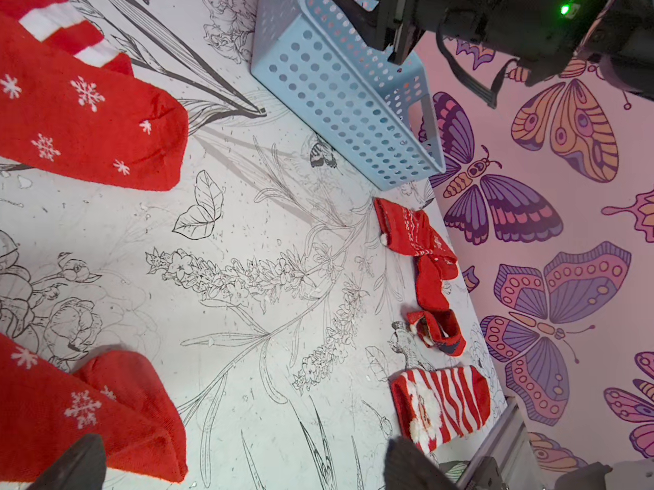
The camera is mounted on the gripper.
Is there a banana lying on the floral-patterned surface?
No, there is no banana on the surface.

At what distance from the camera does the spot at column 206, row 262 appear? No need to be exact.
roughly 25 centimeters

What's the camera's distance to the spot at column 309, row 27? No need to be exact.
roughly 34 centimeters

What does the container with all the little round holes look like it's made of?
It looks like it's made of plastic.

Which has the larger depth value, the spot at column 651, row 319 or the spot at column 87, row 128?
the spot at column 651, row 319

camera to the crumpled sock at column 435, row 332 distance pls
No need to be exact.
roughly 46 centimeters

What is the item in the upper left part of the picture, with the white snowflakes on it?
It looks like a red sock with a snowflake pattern.

